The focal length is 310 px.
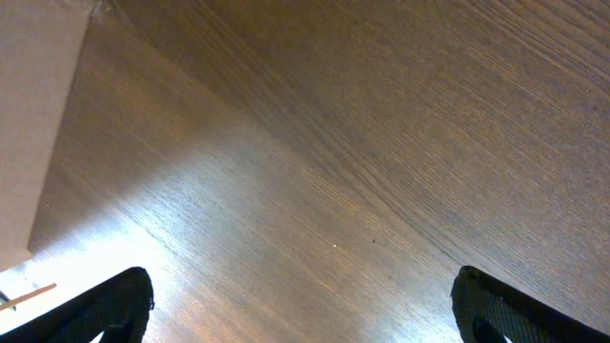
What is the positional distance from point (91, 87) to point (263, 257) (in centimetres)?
27.1

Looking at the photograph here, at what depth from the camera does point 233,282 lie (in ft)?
1.174

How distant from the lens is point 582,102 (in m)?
0.218

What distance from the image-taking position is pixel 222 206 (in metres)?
0.334

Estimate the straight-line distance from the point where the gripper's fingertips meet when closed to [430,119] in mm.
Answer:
200

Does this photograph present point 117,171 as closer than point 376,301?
No

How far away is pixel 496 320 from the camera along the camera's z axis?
0.075 metres

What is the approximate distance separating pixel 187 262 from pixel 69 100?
23.7 centimetres

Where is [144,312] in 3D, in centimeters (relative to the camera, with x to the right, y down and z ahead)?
(-4.8, 4.2, 9.1)

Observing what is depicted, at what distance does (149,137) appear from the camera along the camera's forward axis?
0.339 metres

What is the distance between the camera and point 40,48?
30.6 cm

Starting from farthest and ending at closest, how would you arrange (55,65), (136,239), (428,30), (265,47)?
(136,239)
(55,65)
(265,47)
(428,30)

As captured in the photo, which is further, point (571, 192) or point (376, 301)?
point (376, 301)

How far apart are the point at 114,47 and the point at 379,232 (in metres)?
0.329

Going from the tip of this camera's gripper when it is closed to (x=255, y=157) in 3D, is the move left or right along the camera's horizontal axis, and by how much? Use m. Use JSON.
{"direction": "left", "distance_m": 0.049}

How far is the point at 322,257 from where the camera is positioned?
1.031ft

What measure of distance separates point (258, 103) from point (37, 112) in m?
0.265

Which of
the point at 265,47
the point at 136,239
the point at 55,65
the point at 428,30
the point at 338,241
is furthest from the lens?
the point at 136,239

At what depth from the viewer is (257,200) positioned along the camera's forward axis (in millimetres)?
319

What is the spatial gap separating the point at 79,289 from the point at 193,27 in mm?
422

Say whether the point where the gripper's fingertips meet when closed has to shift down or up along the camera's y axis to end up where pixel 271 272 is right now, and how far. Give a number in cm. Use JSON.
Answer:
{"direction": "down", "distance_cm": 7.5}

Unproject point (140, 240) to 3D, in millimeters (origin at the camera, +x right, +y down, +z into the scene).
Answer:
(-209, 85, 386)

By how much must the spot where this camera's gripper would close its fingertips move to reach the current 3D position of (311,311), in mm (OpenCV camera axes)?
(6, 117, 241)

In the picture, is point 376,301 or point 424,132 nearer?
point 424,132

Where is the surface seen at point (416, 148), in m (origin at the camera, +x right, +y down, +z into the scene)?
(0.092, -0.021, 0.259)

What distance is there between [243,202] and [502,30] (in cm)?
26.8

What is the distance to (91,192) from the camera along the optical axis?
1.282 ft
